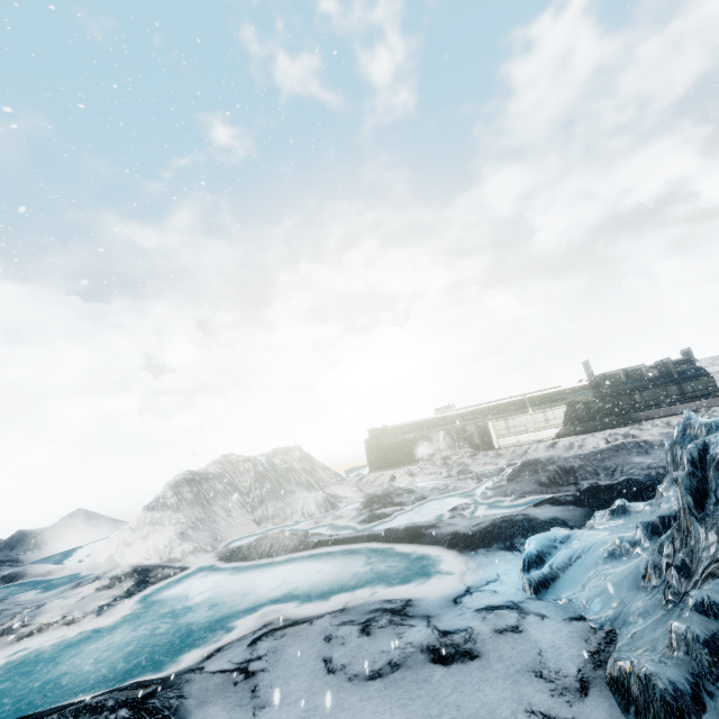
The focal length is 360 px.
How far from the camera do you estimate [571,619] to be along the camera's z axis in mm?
7055

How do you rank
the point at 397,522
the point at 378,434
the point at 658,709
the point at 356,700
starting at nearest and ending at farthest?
the point at 658,709 < the point at 356,700 < the point at 397,522 < the point at 378,434

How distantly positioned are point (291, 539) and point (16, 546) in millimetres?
49940

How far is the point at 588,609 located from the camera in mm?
7180

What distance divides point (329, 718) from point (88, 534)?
4999 centimetres

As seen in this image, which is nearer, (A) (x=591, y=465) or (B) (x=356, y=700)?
(B) (x=356, y=700)

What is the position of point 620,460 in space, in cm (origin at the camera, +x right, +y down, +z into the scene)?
(1358, 523, 1869)

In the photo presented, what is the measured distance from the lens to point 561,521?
1255 centimetres

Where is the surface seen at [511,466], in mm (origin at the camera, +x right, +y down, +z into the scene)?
(12584, 8869, 29719)

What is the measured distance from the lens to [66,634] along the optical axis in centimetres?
1332

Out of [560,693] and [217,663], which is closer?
[560,693]

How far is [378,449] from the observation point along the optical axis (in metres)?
40.9

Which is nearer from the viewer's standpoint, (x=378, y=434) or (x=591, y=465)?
(x=591, y=465)

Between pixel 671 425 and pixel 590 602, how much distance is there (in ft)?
94.9

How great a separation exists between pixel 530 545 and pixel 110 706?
10120 millimetres

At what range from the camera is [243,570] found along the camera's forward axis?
17094 millimetres

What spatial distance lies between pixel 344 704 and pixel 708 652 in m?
5.48

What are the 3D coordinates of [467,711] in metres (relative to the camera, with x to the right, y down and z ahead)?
(1.67, 5.44, 5.55)

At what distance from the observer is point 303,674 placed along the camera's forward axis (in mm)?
7352

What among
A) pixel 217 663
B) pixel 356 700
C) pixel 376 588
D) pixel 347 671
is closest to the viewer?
pixel 356 700

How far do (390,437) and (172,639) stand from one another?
102 feet

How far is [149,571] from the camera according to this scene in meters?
18.3

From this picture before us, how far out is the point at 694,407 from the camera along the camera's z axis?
30312 mm
